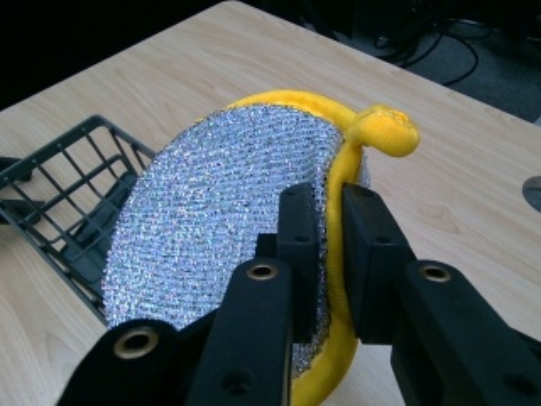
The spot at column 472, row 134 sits 37 centimetres from the camera.
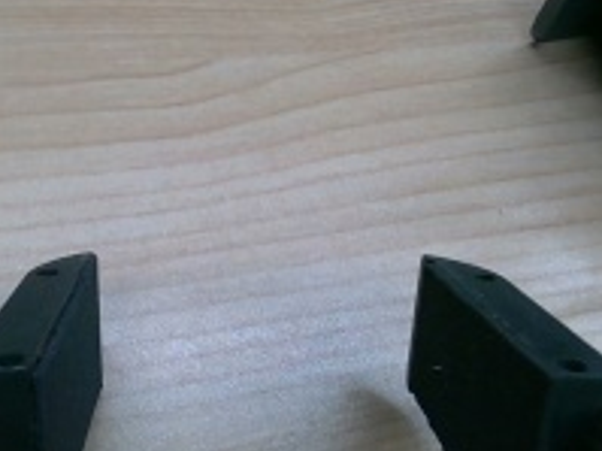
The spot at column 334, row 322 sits 12 centimetres from the camera.
